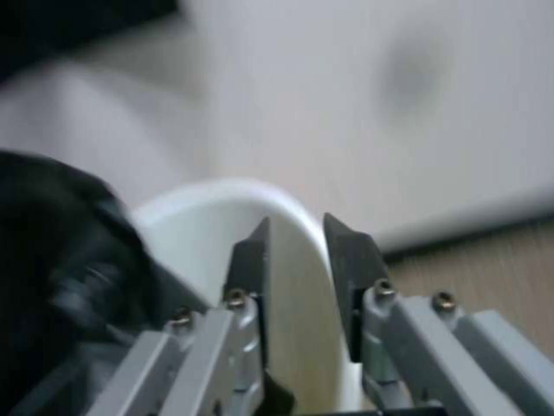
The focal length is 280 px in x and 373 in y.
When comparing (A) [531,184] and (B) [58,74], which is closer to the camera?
(B) [58,74]

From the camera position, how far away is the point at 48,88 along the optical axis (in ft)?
1.165

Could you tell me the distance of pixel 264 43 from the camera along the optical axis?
0.351m

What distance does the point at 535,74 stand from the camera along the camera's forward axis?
1.300 feet

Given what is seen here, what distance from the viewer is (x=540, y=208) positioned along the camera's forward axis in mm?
489

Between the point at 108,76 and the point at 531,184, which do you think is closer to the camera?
the point at 108,76

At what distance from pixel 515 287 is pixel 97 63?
2.075 feet

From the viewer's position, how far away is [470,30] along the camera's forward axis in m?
0.362

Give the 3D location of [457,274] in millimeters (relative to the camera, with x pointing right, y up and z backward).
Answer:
(300, -81, -455)

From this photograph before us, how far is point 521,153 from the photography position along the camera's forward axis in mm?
456

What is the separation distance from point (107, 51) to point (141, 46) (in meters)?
0.042

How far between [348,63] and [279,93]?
0.096 metres

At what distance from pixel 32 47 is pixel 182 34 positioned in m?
0.164

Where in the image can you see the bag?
[63,260]

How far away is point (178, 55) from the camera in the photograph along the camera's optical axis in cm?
35.0

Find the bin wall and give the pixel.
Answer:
(196, 226)

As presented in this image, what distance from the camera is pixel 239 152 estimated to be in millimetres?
418

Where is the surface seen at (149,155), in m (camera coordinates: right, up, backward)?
(-0.185, 0.059, -0.409)
